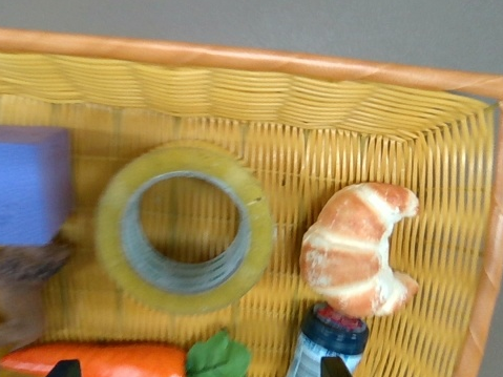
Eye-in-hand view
If crop_x is updated from the croissant's center x to the tape's center x, does the crop move toward the left or right? Answer: Left.
If someone pokes the left side of the croissant from the camera's perspective, does it slide farther or closer with respect to the tape? Answer: Farther.
